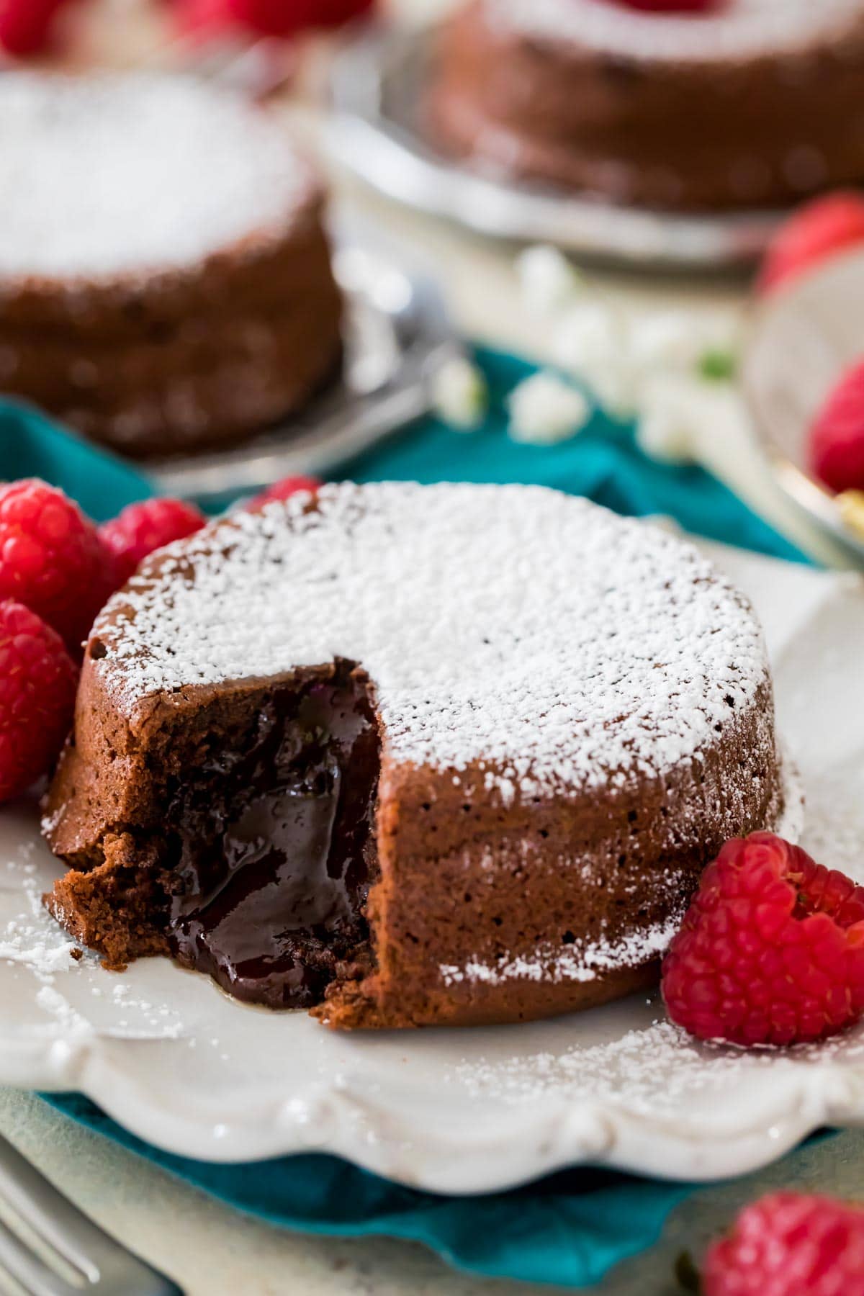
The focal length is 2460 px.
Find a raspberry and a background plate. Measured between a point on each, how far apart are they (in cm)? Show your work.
Raspberry: pixel (147, 531), depth ≈ 29.3 cm
Background plate: pixel (497, 201), depth ≈ 44.7 cm
Difference in the image plane ≈ 8.1 cm
Depth difference = 44.7 - 29.3 = 15.4 cm
Distance = sqrt(difference in the image plane^2 + depth difference^2) = sqrt(8.1^2 + 15.4^2) = 17.4 cm
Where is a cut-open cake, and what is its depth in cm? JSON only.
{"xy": [413, 753], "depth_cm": 25.3}
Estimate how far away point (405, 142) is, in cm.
46.6
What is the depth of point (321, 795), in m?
0.270
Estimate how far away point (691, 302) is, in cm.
45.7
